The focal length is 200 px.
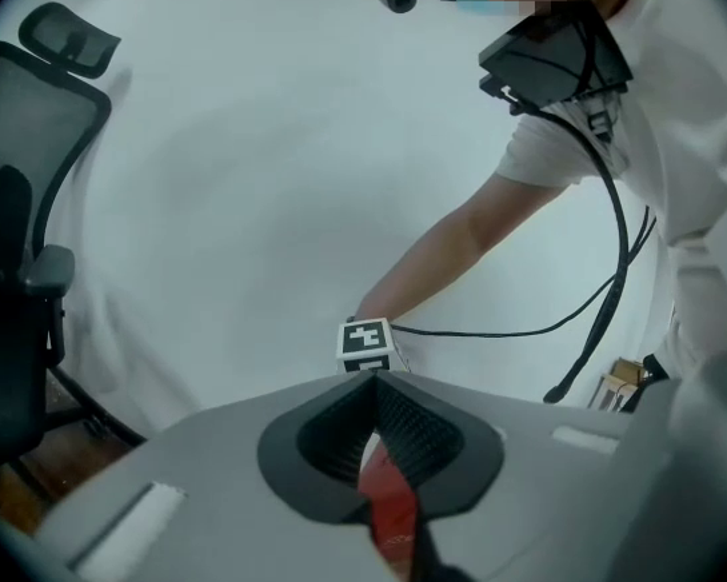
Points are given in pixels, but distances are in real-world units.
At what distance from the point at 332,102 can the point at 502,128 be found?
43.2cm

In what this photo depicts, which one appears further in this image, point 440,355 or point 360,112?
point 440,355

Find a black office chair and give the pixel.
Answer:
(16,206)

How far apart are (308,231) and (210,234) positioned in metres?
0.181

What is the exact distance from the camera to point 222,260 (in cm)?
32.1

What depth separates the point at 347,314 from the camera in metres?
0.377

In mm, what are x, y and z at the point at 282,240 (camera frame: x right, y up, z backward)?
(-144, 86, -338)

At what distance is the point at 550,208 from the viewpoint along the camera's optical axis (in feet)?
1.365

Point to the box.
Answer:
(390, 515)

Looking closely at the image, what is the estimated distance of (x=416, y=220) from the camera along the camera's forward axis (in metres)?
0.372

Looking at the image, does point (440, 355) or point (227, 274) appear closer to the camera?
point (227, 274)

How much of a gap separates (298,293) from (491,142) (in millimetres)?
566

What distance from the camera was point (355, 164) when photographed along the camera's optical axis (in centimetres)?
33.6

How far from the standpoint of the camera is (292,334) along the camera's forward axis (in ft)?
1.190

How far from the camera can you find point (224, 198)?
0.304 m

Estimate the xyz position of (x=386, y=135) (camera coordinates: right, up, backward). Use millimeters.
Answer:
(40, 309, -334)

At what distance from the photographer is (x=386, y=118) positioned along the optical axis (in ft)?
1.071

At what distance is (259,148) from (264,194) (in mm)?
91
